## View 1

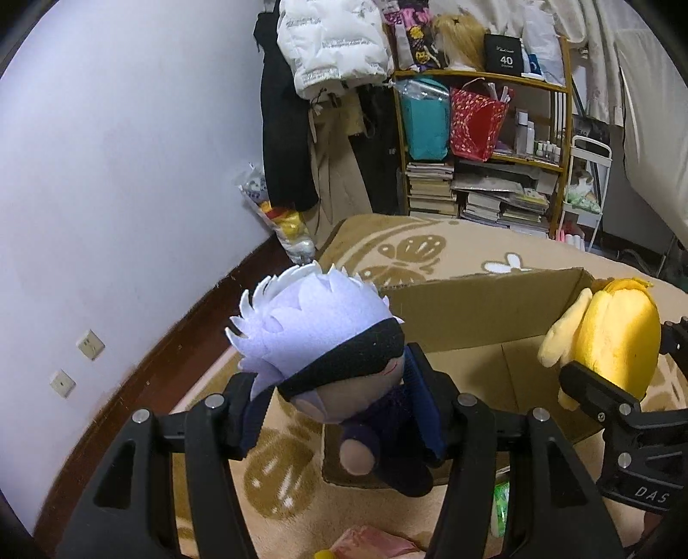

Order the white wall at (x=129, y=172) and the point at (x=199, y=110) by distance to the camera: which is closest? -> The white wall at (x=129, y=172)
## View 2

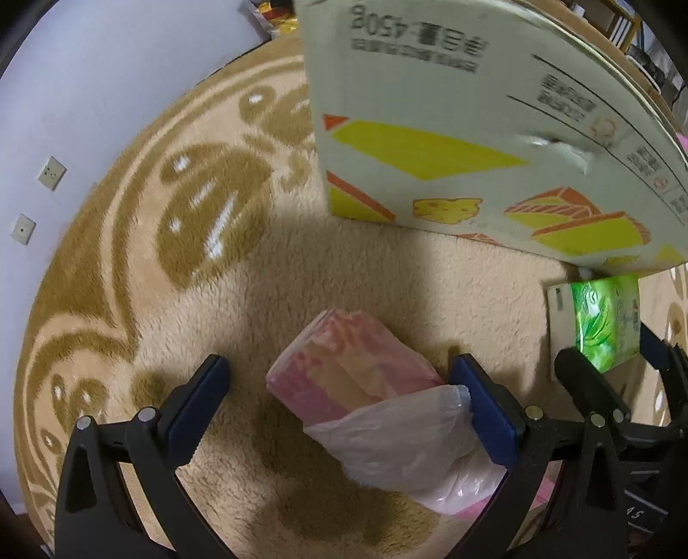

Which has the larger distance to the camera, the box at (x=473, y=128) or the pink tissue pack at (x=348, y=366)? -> The pink tissue pack
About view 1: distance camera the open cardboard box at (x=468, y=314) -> About 22.2 cm
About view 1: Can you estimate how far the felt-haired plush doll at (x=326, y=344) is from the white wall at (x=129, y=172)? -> About 95.0 cm
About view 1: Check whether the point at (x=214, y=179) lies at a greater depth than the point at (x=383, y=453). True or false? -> True
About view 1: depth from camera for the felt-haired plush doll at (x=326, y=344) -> About 8.8 cm
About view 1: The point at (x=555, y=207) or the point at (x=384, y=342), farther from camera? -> The point at (x=555, y=207)
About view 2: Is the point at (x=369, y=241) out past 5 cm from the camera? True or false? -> True
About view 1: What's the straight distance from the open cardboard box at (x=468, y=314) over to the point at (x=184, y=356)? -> About 107.8 cm
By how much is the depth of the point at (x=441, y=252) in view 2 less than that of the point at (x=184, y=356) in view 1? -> 80.2 cm
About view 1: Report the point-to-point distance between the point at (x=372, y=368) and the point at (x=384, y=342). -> About 1.1 cm
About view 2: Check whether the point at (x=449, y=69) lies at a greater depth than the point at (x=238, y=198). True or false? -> False
